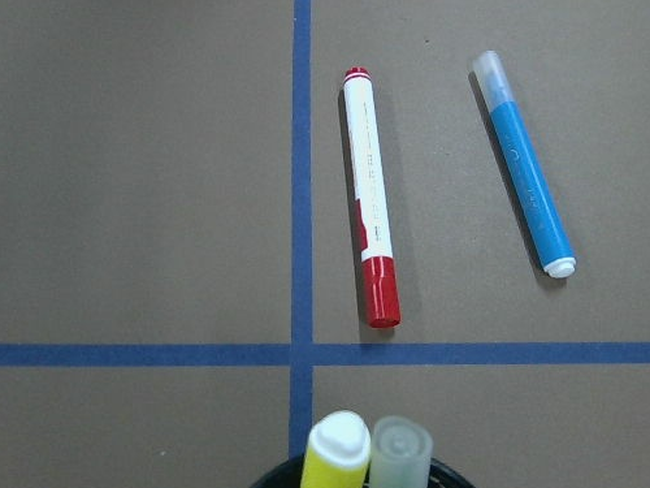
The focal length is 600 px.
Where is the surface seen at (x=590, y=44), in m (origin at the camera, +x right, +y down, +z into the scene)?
(0.157, -0.117, 0.348)

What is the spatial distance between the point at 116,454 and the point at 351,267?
0.431 ft

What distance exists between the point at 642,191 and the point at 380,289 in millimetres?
153

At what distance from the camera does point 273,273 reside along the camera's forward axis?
289 millimetres

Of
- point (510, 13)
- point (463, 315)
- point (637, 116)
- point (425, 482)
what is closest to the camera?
point (425, 482)

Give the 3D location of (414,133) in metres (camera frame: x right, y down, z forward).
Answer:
(0.048, -0.060, 0.322)

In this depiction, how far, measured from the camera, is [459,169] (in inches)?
12.32

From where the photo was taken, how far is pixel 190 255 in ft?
0.957

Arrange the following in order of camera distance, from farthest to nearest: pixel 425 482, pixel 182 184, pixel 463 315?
pixel 182 184
pixel 463 315
pixel 425 482

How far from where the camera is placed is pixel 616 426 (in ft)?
0.858

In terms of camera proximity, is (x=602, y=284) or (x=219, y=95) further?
(x=219, y=95)

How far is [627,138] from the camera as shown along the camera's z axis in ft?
1.055

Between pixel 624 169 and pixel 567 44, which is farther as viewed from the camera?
pixel 567 44

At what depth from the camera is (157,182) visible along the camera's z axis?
308mm

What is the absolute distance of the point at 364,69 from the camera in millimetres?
326

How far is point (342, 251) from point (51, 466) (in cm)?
15.6

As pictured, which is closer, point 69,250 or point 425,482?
point 425,482

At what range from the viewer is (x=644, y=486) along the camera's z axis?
0.252 meters

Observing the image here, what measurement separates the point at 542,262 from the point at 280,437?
0.481ft

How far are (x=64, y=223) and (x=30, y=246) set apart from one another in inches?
0.74

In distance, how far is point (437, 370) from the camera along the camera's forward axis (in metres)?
0.271

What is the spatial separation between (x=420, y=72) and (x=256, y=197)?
0.395 feet

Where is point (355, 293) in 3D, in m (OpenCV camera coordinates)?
(0.015, 0.023, 0.285)
